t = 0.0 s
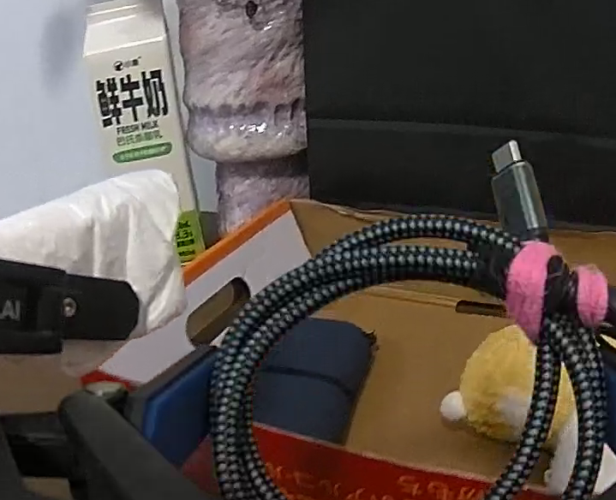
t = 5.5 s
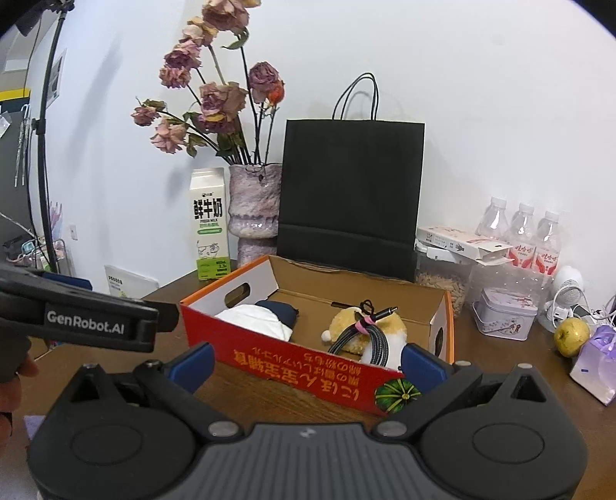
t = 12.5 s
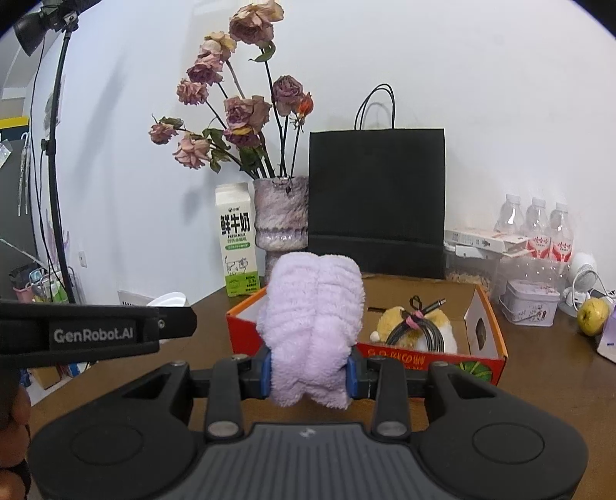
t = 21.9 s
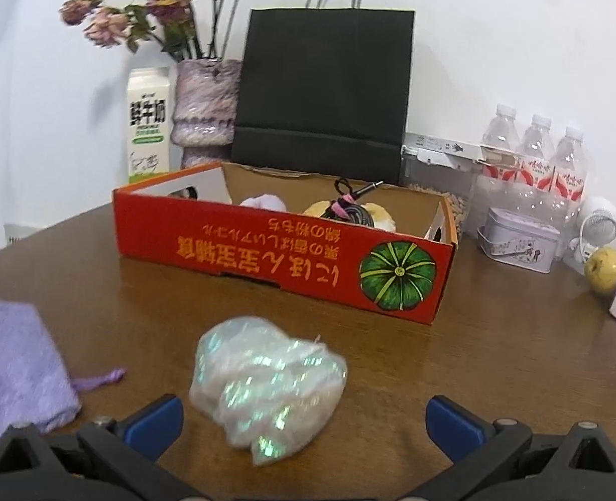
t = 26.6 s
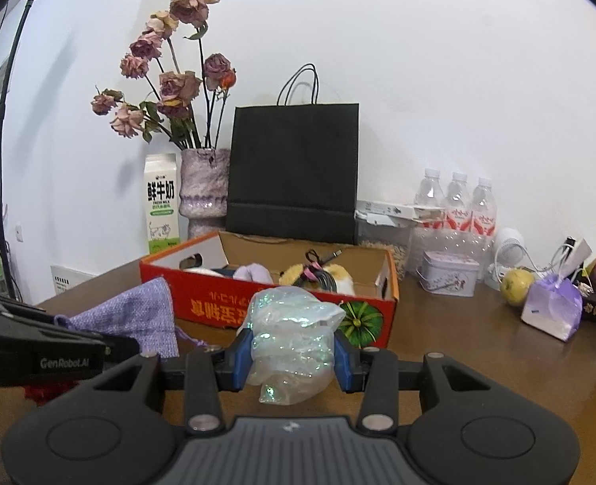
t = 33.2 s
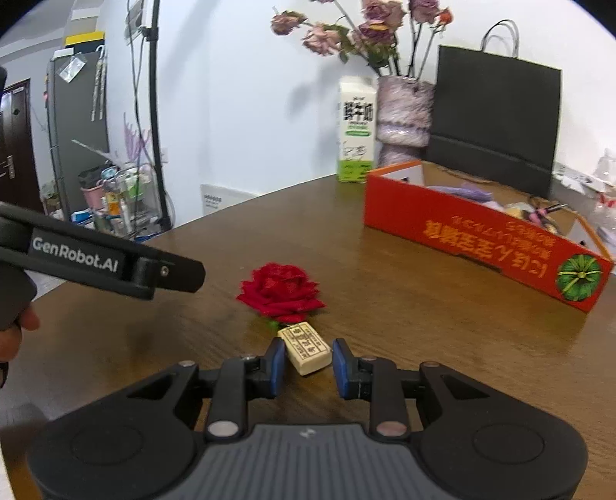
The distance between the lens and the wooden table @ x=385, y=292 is twenty-four centimetres.
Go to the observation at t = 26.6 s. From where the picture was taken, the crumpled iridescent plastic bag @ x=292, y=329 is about thirteen centimetres away.
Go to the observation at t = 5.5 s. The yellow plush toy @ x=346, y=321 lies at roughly thirty-six centimetres from the camera.
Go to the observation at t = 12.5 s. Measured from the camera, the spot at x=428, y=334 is thirty centimetres away.
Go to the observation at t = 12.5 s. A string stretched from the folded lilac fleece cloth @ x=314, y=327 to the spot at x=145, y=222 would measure ninety-eight centimetres.
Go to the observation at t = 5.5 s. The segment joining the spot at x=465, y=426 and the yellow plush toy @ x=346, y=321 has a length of thirty-one centimetres.
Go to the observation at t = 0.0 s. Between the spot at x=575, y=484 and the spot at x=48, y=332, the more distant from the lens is the spot at x=48, y=332.
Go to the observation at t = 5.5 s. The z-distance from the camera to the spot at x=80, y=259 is one hundred eighteen centimetres.
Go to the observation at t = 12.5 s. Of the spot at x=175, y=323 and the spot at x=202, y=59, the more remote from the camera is the spot at x=202, y=59.
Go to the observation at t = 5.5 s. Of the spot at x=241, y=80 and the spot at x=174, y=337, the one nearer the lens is the spot at x=174, y=337.
